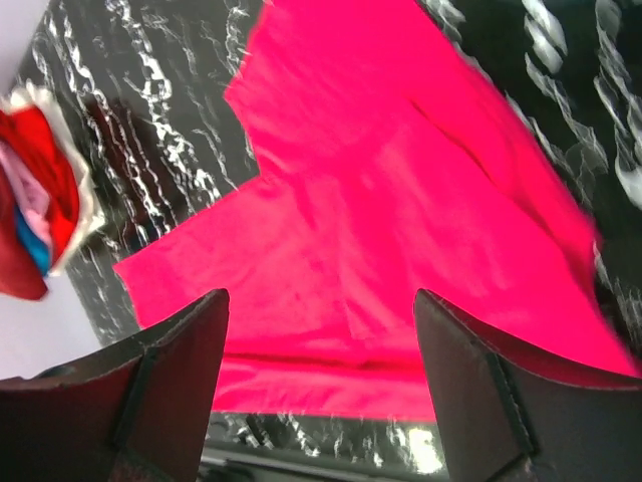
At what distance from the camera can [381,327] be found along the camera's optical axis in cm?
37.2

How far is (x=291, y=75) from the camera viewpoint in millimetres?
350

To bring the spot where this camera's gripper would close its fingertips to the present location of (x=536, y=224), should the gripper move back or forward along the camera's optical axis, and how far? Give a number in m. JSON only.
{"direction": "forward", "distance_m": 0.124}

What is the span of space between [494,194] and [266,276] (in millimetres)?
265

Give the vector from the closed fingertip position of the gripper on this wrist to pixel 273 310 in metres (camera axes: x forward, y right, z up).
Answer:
(0.317, -0.059, -0.058)

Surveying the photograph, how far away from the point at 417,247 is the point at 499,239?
0.065 metres

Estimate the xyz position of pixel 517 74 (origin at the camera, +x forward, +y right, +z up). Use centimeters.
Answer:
(25.6, 12.6, 11.2)

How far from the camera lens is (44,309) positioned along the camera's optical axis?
0.784 m

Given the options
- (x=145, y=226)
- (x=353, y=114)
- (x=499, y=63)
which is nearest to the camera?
(x=499, y=63)

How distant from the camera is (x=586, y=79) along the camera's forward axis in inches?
9.30

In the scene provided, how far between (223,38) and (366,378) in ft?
1.207

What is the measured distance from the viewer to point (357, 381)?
1.338ft

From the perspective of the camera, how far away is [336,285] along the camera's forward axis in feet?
1.302

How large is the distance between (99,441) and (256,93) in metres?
0.364

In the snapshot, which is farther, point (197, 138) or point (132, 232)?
point (132, 232)

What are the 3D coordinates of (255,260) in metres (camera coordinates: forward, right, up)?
(0.455, -0.081, -0.018)

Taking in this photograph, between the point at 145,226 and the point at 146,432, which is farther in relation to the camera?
the point at 145,226

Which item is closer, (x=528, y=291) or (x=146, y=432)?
(x=146, y=432)

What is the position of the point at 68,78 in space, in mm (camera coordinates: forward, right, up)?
(569, -376, 244)

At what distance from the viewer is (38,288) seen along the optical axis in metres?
0.627

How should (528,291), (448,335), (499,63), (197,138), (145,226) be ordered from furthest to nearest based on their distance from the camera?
1. (145,226)
2. (197,138)
3. (528,291)
4. (499,63)
5. (448,335)

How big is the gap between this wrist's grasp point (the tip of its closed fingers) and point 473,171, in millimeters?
190

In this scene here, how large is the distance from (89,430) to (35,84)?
0.769 meters

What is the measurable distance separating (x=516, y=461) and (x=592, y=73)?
0.250 metres

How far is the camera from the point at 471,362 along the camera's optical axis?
0.303 ft

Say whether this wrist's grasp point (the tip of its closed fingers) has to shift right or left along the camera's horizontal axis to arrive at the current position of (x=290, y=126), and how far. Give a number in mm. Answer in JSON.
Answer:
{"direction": "left", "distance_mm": 31}

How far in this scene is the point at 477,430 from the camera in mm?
89
